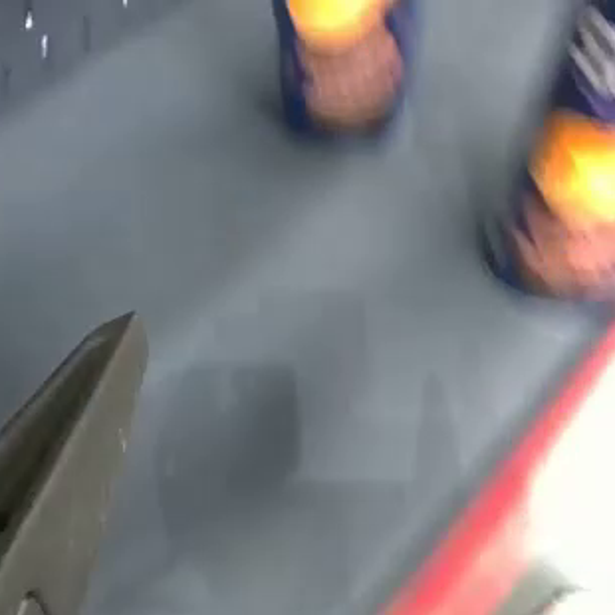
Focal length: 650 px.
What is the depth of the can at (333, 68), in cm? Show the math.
Physical size ~ 5.9 cm
Edges: (280, 68), (409, 68)
Size in pixels = 409 - 280 = 129 px
Depth = focal length * physical size / size in pixels = 650 * 5.9 / 129 = 29.7 cm
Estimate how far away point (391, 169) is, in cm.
31.8
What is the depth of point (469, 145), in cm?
32.6
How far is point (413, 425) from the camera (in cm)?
25.9
